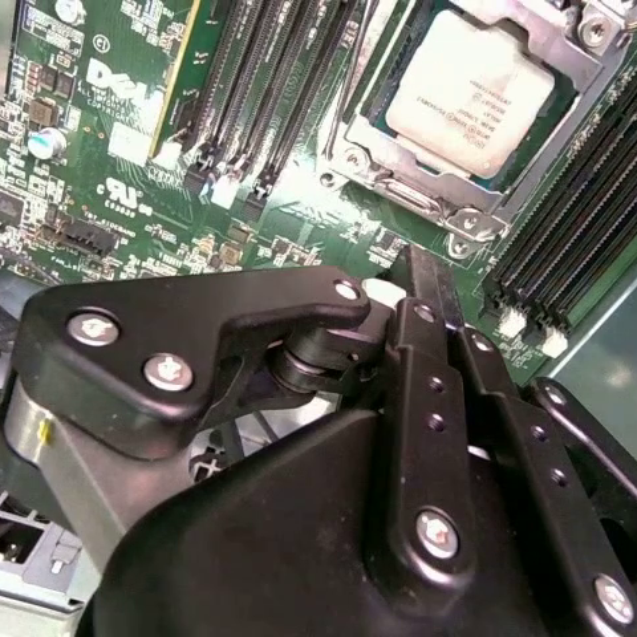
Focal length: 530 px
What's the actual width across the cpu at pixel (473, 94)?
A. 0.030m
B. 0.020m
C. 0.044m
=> C.
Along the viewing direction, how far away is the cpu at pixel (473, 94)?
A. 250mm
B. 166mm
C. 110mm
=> B.
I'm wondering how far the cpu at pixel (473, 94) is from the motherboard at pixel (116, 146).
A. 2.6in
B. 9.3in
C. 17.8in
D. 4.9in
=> D.
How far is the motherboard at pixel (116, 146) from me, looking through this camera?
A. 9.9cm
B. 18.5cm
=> B.
